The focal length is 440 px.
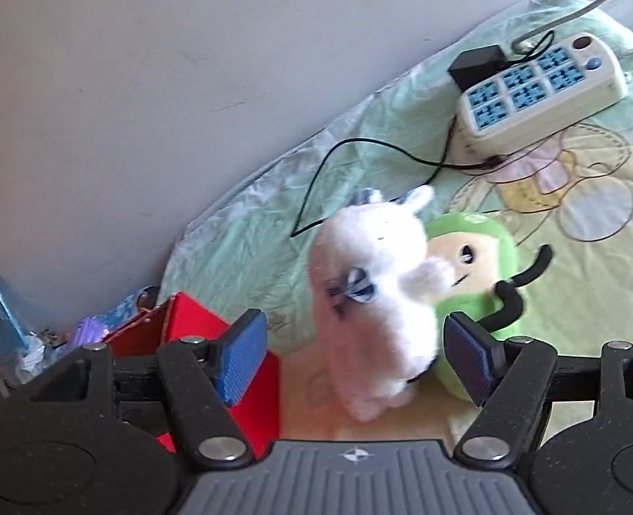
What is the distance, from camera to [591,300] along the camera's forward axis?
0.262 m

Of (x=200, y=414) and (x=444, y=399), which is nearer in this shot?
(x=200, y=414)

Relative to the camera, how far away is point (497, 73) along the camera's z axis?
424 millimetres

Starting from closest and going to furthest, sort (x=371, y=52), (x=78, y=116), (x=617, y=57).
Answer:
(x=617, y=57) → (x=371, y=52) → (x=78, y=116)

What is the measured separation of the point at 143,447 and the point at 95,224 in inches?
34.61

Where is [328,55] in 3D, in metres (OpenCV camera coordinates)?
(0.014, -0.282, 0.588)

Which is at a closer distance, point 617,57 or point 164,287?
point 617,57

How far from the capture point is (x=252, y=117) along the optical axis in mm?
661

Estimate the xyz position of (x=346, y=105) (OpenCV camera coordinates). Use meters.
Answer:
(0.043, -0.224, 0.643)

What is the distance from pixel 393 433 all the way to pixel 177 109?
0.565 m

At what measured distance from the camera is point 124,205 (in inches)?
31.06

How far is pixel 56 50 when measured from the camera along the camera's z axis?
1.876 feet

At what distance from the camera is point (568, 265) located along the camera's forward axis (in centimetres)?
28.8

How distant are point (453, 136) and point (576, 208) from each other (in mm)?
187

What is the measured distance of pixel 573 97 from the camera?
0.328m

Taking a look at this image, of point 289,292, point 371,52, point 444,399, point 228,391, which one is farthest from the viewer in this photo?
point 371,52

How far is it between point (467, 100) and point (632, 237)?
230mm

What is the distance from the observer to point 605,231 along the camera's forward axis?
0.278 meters

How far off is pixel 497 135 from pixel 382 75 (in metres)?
0.290

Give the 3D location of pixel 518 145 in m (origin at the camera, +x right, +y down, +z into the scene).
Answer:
(0.184, -0.100, 0.373)

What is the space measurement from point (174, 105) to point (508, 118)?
499 millimetres

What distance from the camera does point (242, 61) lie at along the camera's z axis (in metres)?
0.598

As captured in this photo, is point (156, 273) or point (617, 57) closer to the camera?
point (617, 57)
